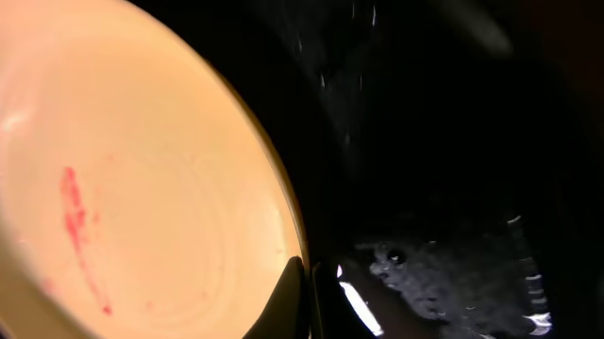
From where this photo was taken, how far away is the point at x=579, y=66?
~7.2 centimetres

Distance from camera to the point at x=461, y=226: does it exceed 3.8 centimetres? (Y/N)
Y

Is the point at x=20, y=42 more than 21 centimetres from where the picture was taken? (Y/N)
N

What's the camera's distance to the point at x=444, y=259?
~9.4 centimetres

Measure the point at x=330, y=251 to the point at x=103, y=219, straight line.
~9.9 centimetres

